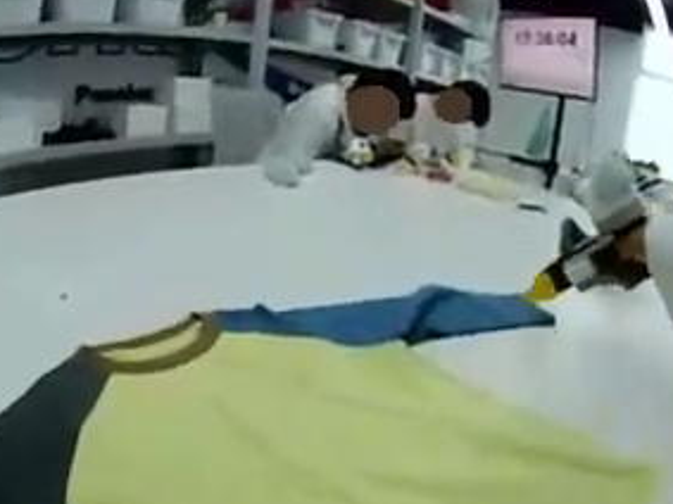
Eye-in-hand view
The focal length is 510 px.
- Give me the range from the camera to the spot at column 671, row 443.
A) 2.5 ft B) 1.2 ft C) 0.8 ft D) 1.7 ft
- B) 1.2 ft
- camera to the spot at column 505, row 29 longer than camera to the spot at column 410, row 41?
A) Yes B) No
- B) No
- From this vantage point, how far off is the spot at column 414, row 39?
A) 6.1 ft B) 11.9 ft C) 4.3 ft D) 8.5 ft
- B) 11.9 ft
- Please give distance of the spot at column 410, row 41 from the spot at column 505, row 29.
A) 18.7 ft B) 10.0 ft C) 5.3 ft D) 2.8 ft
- C) 5.3 ft
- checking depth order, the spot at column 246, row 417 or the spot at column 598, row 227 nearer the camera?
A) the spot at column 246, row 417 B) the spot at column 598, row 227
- A) the spot at column 246, row 417
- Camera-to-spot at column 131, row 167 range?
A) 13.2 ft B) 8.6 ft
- B) 8.6 ft
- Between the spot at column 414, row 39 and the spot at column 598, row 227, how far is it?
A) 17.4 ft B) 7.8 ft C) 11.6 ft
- C) 11.6 ft
